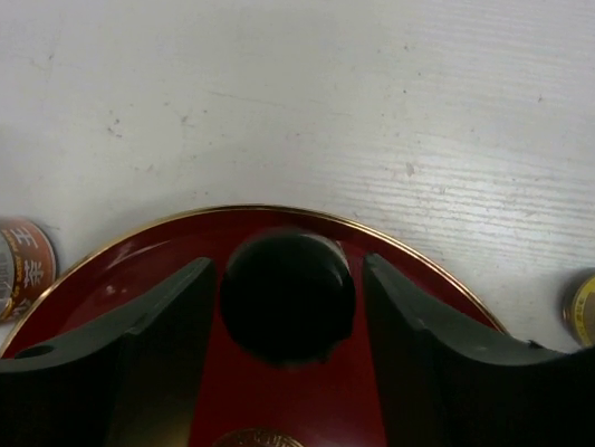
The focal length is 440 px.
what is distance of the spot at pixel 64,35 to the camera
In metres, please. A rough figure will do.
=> About 0.26 metres
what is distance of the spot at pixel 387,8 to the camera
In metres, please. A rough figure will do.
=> About 0.24 metres
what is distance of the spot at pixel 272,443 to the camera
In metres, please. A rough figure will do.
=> About 0.23 metres
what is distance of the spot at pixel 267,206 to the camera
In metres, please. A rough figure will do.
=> About 0.22 metres
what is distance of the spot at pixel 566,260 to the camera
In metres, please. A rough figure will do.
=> About 0.22 metres
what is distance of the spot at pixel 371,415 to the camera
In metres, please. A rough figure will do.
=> About 0.23 metres
